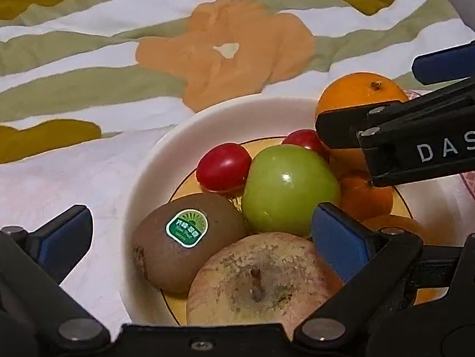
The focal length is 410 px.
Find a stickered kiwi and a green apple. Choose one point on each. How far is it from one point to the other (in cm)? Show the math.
Stickered kiwi: at (186, 244), depth: about 19.9 cm
Green apple: at (286, 189), depth: about 20.9 cm
Gap in the image plane: about 5.8 cm
Depth gap = 20.9 - 19.9 = 1.0 cm
Distance = sqrt(gap in the image plane^2 + depth gap^2) = sqrt(5.8^2 + 1.0^2) = 5.9 cm
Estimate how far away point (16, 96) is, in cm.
60.4
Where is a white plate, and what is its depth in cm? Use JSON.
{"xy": [165, 153], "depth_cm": 25.5}
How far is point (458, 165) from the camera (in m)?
0.113
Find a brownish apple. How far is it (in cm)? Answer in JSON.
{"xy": [254, 286], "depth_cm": 16.2}
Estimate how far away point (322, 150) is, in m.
0.235
